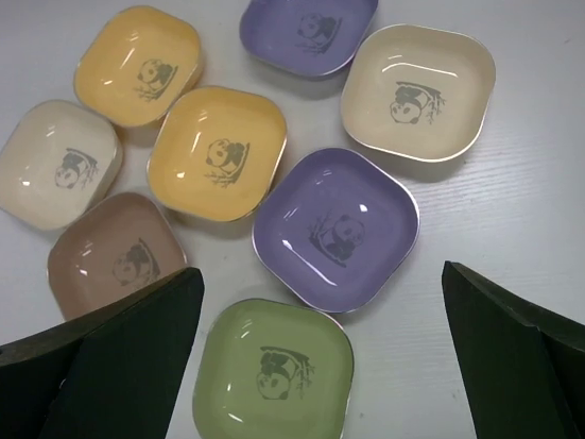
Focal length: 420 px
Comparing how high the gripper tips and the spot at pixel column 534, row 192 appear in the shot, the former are lower.
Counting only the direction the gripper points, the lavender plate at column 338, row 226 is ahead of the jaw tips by 7.4 in.
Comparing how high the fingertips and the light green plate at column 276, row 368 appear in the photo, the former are higher.
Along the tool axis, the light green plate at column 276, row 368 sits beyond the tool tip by 2.7 in.
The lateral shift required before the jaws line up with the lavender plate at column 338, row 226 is 0.3 in to the right.
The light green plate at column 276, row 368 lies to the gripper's left.
